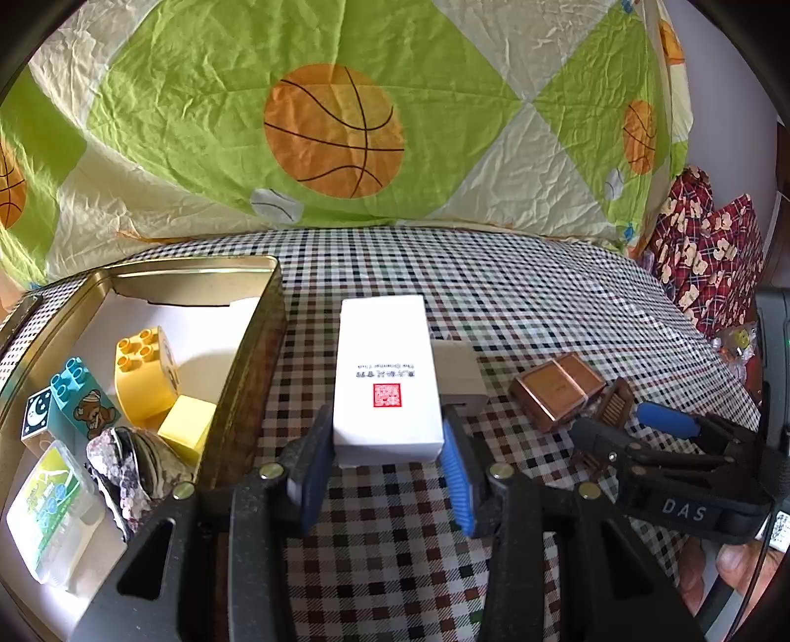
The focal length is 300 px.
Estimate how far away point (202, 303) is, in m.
0.216
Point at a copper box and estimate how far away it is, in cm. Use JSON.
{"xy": [552, 391], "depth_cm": 17.2}
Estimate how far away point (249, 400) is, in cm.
13.5
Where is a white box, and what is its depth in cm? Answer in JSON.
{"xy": [388, 415], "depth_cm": 10.8}
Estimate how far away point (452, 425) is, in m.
0.101
